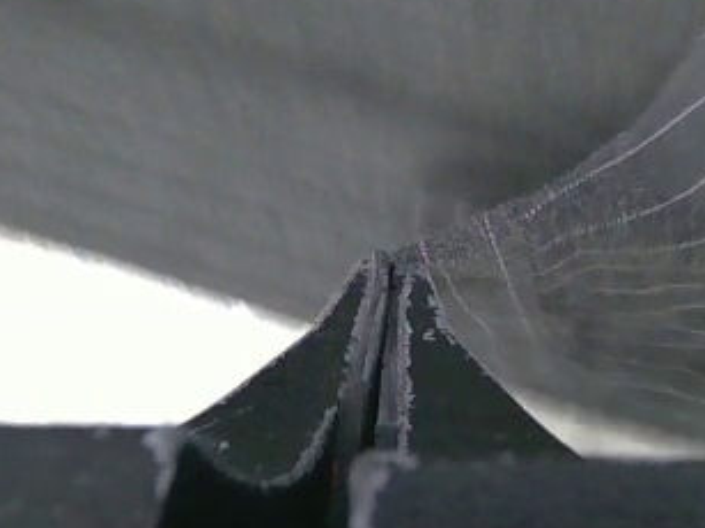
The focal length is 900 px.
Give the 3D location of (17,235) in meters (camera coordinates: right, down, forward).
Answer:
(-0.106, -0.010, 0.295)

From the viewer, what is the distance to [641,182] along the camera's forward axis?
0.261 meters

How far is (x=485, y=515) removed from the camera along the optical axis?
33 mm

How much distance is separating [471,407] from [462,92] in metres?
0.186

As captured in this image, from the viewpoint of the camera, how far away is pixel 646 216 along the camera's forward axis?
0.263 metres

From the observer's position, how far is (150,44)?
10.70 inches

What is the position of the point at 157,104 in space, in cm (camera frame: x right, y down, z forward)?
(-5.9, -4.9, 27.5)

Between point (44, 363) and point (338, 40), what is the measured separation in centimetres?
14.3

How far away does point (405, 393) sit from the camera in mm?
92

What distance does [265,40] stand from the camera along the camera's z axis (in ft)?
0.874

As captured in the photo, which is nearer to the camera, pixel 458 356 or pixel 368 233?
pixel 458 356

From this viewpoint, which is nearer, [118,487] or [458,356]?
[118,487]

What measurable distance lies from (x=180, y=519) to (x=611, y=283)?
0.245 meters

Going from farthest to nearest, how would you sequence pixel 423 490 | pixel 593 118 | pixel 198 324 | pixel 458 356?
pixel 198 324 → pixel 593 118 → pixel 458 356 → pixel 423 490

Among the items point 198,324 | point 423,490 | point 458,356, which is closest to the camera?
point 423,490

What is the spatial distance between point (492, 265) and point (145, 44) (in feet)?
0.407

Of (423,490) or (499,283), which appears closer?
(423,490)

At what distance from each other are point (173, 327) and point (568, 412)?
0.129 m

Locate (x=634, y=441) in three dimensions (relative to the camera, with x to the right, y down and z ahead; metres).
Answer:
(0.090, 0.056, 0.286)

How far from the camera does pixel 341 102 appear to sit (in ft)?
0.876

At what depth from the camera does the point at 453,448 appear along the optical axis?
0.255ft

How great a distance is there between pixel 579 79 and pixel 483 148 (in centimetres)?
3.5

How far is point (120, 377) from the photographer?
304 mm
